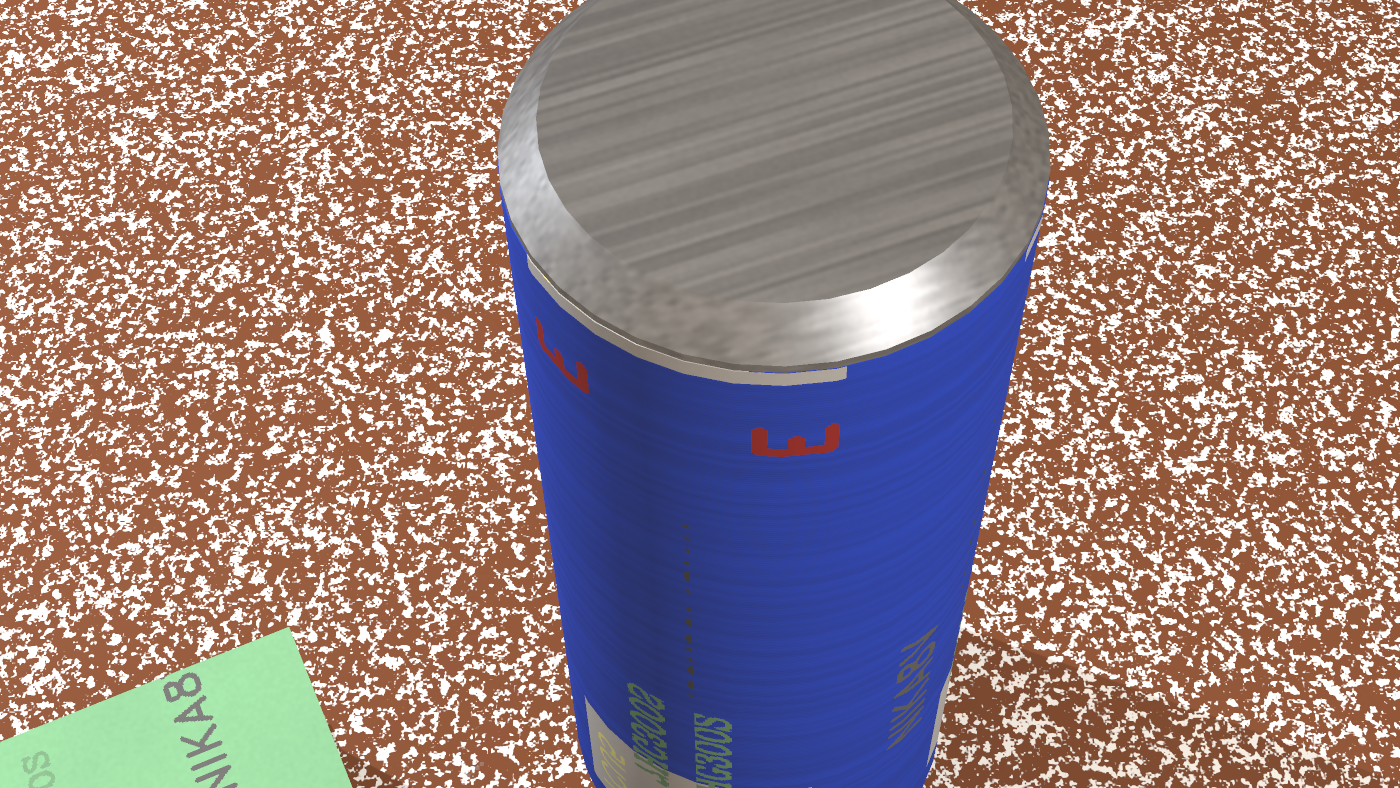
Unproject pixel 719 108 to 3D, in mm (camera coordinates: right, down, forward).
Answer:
(2, -27, 194)

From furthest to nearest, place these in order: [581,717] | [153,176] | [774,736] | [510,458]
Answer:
[153,176]
[510,458]
[581,717]
[774,736]

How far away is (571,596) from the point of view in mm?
245

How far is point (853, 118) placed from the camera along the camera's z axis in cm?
19.3

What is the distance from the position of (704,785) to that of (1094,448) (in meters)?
0.10

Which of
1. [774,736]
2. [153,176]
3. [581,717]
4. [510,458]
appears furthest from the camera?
[153,176]

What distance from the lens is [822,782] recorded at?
260 mm

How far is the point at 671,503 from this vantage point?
205mm

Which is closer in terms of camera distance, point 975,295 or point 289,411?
point 975,295

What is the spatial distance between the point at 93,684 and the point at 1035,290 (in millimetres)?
166

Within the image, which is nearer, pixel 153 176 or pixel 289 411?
pixel 289 411

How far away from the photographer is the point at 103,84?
0.38m

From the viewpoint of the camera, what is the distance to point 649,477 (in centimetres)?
20.3

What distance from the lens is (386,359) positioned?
342mm

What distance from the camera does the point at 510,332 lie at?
0.34 m

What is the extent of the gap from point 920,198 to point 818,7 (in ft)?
0.09

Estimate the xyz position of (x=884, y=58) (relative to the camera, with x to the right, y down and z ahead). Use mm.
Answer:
(18, -32, 197)

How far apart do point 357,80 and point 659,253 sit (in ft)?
0.68

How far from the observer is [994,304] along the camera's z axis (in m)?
0.19

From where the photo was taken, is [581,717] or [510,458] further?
[510,458]

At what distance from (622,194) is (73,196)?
20.4 cm

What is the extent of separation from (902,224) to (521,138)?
0.122 feet

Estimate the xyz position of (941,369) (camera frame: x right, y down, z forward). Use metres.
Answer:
(0.022, -0.002, 0.191)
